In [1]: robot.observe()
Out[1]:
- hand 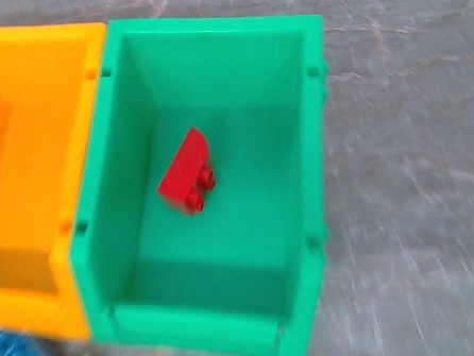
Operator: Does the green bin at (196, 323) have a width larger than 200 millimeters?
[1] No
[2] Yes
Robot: 1
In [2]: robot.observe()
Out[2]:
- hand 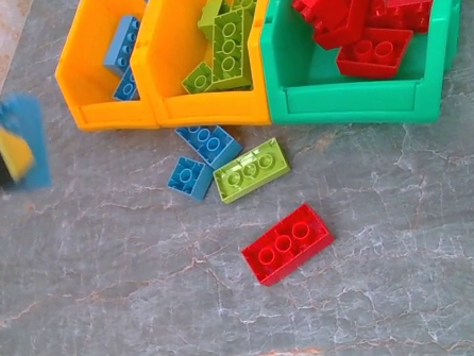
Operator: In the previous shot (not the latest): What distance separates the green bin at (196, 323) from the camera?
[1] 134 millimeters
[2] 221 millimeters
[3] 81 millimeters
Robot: 2
